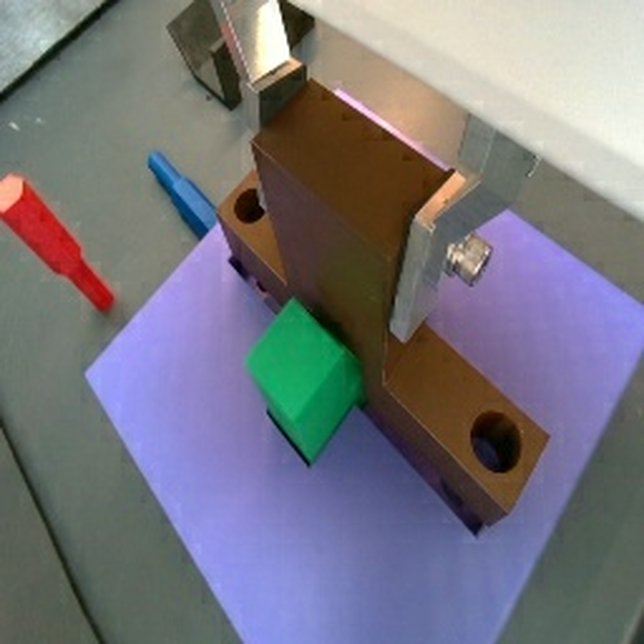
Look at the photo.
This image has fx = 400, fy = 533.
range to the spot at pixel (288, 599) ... 0.182 m.
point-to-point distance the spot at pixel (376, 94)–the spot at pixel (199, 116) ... 0.172 m.
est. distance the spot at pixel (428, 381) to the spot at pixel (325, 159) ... 0.091 m.
